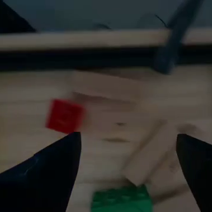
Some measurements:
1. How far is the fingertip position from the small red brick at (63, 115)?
approx. 11cm
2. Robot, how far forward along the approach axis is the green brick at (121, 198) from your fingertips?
approx. 6cm
